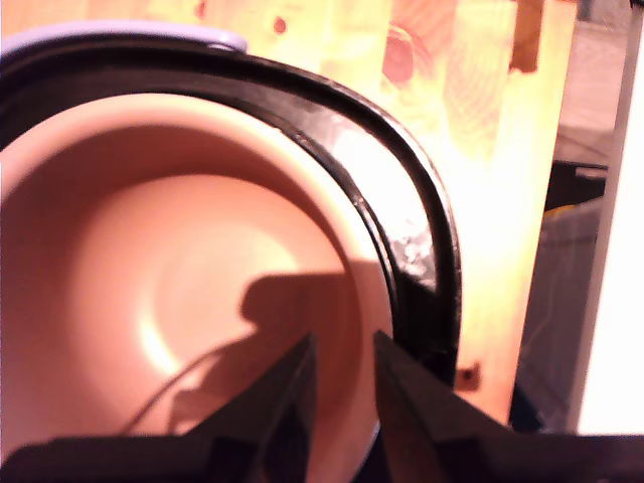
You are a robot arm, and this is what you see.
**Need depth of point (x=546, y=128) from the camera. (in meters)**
It's about 0.323 meters away.

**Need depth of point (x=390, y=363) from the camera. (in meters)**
It's about 0.107 meters away.

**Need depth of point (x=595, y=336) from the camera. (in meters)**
It's about 0.314 meters away.

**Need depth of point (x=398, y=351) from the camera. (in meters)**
It's about 0.115 meters away.

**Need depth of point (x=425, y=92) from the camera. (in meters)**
It's about 0.326 meters away.

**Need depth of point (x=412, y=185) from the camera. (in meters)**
It's about 0.168 meters away.

